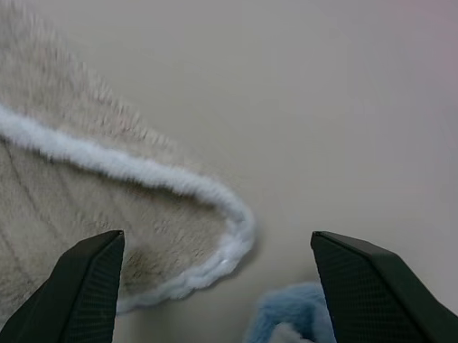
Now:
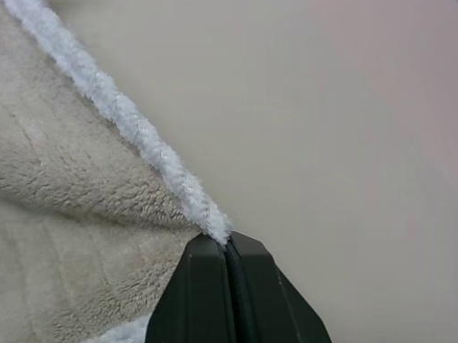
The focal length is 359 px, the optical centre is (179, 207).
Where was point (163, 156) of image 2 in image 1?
moved
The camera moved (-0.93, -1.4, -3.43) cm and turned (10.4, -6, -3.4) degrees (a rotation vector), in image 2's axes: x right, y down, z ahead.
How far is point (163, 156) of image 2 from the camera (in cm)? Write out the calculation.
In image 1: it moved, so can't triangulate
Depth ≈ 10.4 cm
